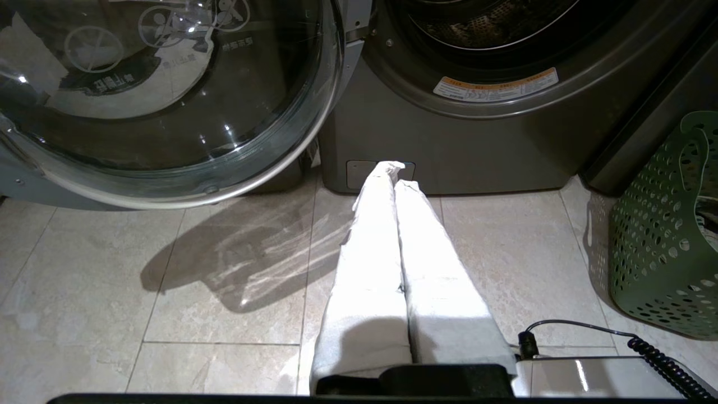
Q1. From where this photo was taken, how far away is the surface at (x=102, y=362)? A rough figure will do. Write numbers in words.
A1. thirty inches

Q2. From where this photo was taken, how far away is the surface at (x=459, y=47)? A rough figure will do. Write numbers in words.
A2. thirty inches

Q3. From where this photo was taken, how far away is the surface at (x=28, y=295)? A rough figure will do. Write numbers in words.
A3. thirty-three inches

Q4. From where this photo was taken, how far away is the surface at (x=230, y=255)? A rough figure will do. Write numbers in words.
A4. thirty-five inches

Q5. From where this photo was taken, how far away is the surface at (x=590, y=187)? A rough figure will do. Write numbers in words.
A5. forty inches

